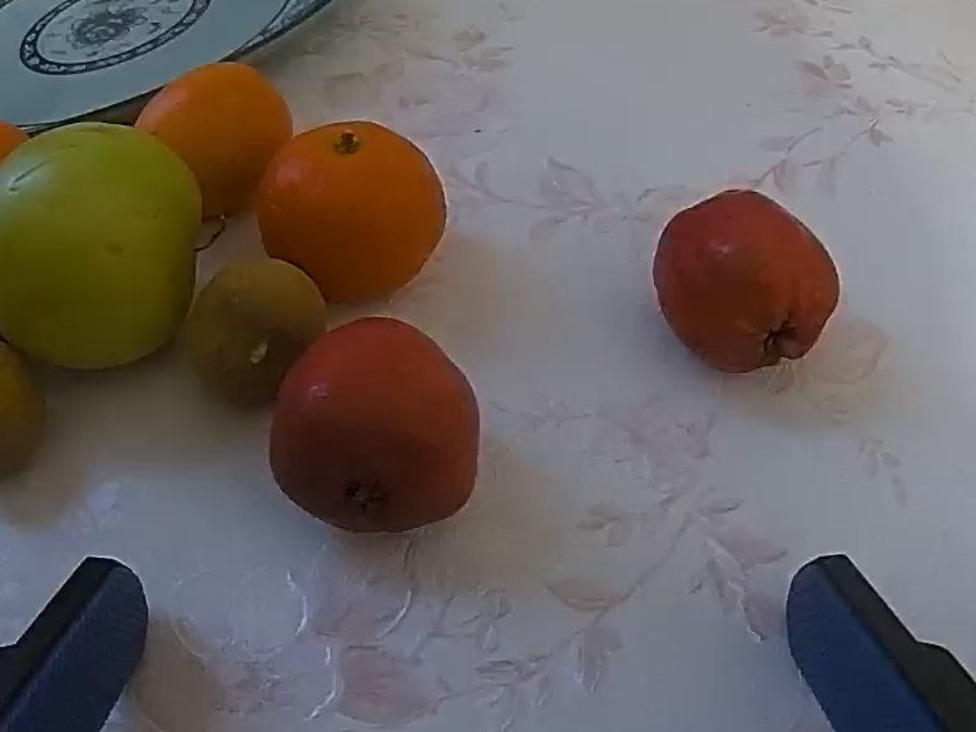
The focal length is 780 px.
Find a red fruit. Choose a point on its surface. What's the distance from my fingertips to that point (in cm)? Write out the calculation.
Where the fingertips would meet: pixel (479, 563), depth ≈ 12.9 cm
Red fruit: pixel (742, 280), depth ≈ 12.5 cm
Ahead = object depth - fingertip depth = 12.5 - 12.9 = -0.4 cm
Right of the fingertips ≈ 4.4 cm
Down from the fingertips ≈ -4.8 cm
Total distance = √(ahead² + right² + down²) = √((-0.4)² + 4.4² + (-4.8)²) = 6.5 cm
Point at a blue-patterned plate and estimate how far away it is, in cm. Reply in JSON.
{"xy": [74, 20], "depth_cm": 22.3}
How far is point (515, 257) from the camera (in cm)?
15.8
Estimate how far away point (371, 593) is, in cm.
11.4
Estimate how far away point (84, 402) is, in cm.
13.4
